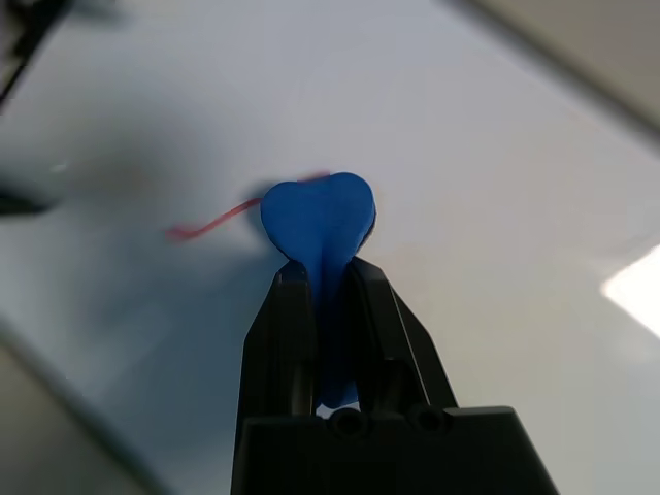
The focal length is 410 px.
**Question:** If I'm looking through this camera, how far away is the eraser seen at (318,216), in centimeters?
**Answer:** around 14.3 cm

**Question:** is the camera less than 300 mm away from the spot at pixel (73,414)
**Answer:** yes

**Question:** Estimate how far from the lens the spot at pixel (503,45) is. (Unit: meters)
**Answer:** around 0.164 m

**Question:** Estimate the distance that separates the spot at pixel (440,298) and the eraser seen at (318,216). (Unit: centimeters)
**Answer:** around 6.3 cm

